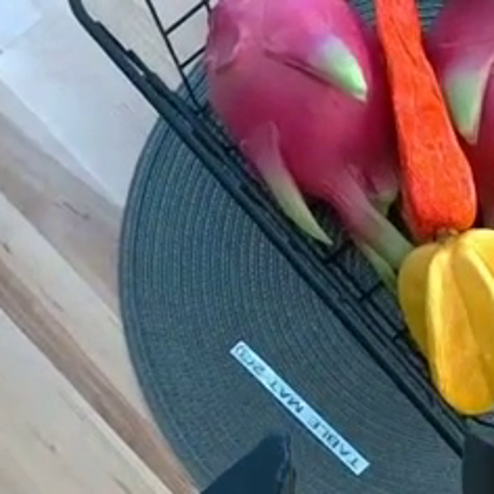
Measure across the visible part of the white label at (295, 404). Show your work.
Actual size ≈ 9.9 cm
Edge pixels: (235, 346), (362, 470)
Apparent size = √((362 - 235)² + (470 - 346)²) = 177 px
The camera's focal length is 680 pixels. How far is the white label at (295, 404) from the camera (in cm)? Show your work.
Distance = focal length × actual size / apparent size = 680 × 9.9 / 177 = 38.0 cm
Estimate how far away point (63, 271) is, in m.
0.384
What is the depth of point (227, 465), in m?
0.375
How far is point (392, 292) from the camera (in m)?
0.362
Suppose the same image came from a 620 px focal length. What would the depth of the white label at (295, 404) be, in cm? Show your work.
Distance = focal length × actual size / apparent size = 620 × 9.9 / 177 = 34.7 cm
